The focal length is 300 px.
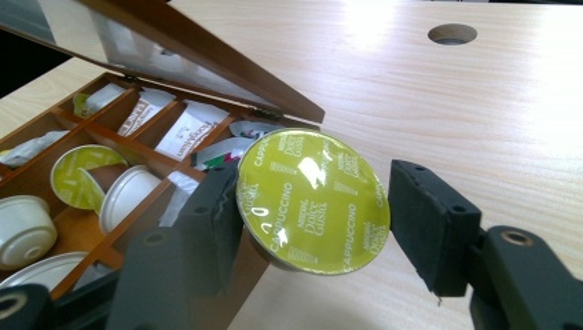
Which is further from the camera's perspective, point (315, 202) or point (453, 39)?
point (453, 39)

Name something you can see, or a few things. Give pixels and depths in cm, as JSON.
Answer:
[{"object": "green Cappuccino foil", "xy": [312, 200], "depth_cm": 8.4}]

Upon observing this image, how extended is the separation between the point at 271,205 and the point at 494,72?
0.289 metres

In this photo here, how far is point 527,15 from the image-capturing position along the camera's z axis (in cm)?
32.5

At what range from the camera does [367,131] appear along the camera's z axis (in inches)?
9.95

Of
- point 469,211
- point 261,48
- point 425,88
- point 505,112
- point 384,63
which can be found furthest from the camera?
point 261,48

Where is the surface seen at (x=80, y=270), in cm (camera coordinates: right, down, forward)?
(-10.8, 5.4, 15.2)

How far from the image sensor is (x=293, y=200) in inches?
3.26

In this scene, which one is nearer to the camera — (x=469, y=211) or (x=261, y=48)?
(x=469, y=211)

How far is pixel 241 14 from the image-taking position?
47.7 centimetres

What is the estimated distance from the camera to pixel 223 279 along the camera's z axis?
0.239 ft

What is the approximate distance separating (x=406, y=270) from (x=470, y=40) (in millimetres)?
283

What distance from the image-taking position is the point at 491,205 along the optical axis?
0.190m

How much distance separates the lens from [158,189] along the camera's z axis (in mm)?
181

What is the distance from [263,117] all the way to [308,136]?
0.388 feet

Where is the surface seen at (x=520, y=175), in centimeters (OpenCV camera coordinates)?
(15.4, 0.7, 19.9)

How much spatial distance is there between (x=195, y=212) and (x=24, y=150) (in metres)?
0.260

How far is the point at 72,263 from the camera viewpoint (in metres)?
0.172
